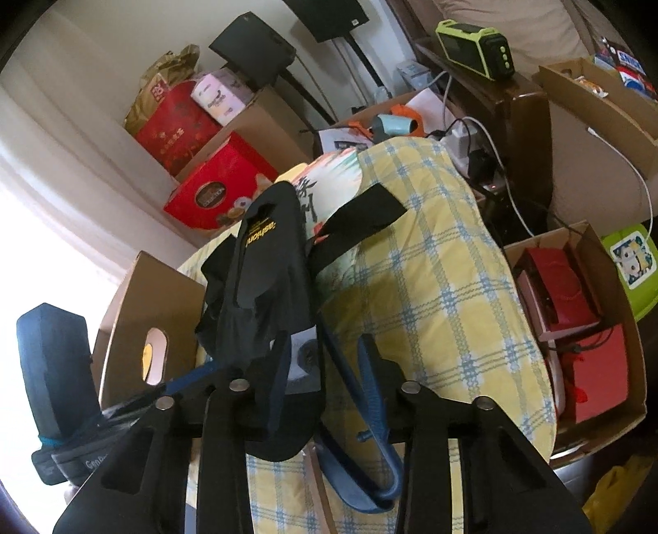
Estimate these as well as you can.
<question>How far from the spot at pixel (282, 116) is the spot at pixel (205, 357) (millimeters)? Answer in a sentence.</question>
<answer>A straight line from the spot at pixel (205, 357) to the spot at pixel (282, 116) would be 675mm long.</answer>
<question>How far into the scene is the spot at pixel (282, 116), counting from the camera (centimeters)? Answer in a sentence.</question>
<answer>The spot at pixel (282, 116) has a depth from the camera of 63.8cm.</answer>
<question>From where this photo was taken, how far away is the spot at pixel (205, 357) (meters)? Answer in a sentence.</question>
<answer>The spot at pixel (205, 357) lies at roughly 0.266m from the camera.</answer>
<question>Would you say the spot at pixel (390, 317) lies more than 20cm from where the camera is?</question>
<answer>no</answer>
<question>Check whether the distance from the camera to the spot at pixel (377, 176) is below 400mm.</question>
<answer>yes</answer>
